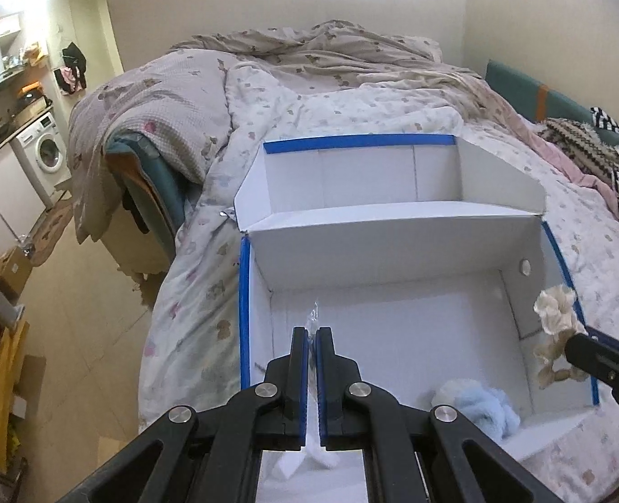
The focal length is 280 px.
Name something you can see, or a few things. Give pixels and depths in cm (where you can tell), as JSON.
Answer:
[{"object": "cream scrunchie", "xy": [556, 310]}, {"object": "white cardboard box", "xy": [404, 233], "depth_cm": 25.8}, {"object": "washing machine", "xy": [46, 152]}]

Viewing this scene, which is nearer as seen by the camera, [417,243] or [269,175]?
[417,243]

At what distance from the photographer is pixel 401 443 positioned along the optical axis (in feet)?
0.179

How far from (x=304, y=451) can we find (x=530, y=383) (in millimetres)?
294

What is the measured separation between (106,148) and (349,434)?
0.504 m

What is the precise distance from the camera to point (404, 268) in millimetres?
315

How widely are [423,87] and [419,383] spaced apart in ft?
3.340

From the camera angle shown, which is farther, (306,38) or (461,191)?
(306,38)

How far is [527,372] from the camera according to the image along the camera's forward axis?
0.254 metres

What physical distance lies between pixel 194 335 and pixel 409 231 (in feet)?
0.965

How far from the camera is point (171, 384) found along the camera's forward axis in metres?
0.293

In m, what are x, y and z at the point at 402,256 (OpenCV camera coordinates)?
(0.101, 0.005, 0.291)

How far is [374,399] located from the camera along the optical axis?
2.83 inches

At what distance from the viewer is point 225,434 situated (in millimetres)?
57

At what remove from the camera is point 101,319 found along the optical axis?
0.929 m

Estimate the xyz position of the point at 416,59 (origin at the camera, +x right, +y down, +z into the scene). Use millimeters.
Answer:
(505, -925, 1028)

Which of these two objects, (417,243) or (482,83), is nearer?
(417,243)

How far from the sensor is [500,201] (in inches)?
13.10
